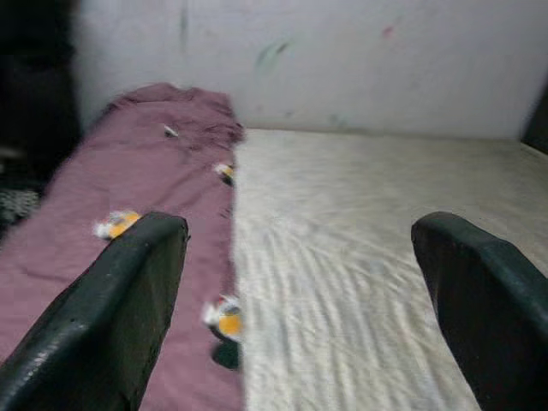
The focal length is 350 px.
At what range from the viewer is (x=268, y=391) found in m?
0.473

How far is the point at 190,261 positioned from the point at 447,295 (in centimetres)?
60.0

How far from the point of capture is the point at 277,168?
1.073m

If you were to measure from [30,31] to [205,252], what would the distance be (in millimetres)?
715

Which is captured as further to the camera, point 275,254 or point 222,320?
point 275,254

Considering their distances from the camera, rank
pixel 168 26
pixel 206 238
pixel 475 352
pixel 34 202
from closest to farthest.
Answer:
pixel 475 352 < pixel 206 238 < pixel 34 202 < pixel 168 26

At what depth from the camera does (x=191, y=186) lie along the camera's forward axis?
871 millimetres

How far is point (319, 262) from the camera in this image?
2.330ft

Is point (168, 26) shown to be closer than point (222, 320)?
No

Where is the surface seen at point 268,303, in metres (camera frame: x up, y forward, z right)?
(-0.179, 0.606, -0.010)

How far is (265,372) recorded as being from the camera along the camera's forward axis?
497mm

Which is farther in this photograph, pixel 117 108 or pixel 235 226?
pixel 117 108

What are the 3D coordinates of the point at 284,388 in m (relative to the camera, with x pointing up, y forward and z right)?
(-0.259, 0.478, 0.014)

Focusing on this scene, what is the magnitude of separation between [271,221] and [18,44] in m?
0.747

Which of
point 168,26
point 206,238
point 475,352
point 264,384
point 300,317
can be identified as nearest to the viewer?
point 475,352

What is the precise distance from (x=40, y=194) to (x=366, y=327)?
97.0 centimetres

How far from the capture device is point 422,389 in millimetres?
492

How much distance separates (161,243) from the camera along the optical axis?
0.079 meters

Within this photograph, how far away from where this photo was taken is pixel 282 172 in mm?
1046

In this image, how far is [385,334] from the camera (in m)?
0.569

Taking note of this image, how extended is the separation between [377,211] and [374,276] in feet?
0.840

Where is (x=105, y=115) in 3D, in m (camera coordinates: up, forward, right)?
(0.289, 1.171, -0.568)

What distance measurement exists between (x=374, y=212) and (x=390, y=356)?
42.0 cm
